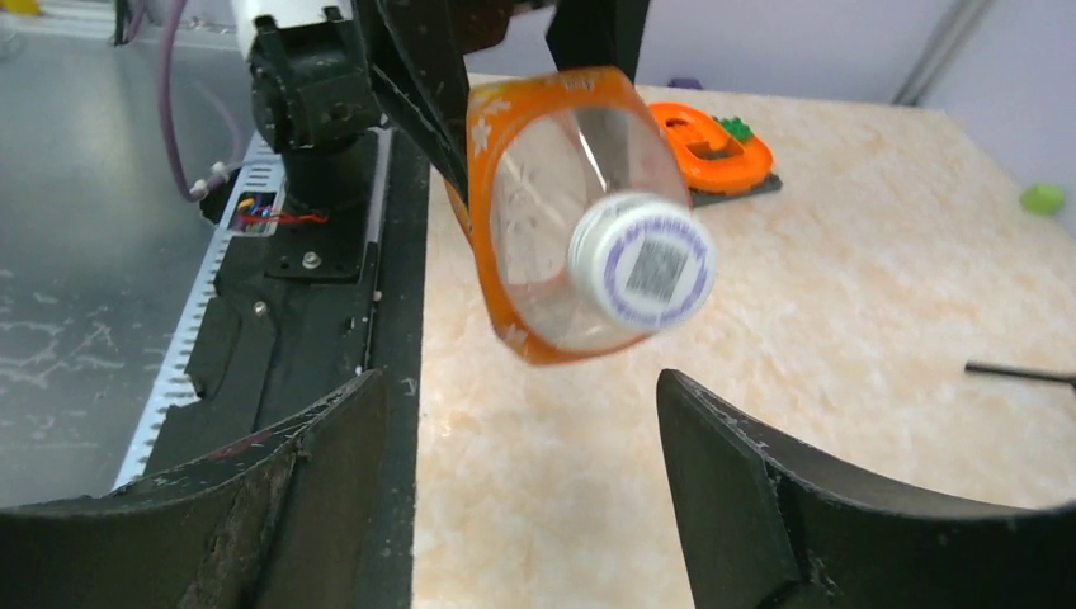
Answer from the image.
Checking: how far is the white cap at pixel (640,250) from my camera right now? Answer in millimetres. Roughly is fine.
115 mm
Checking: how far is the bottle at pixel (595,254) from my camera right now? Answer in millimetres. Roughly is fine.
116 mm
Can I get the width of the white cap at pixel (640,250)? Answer in millimetres. Roughly is fine.
32 mm
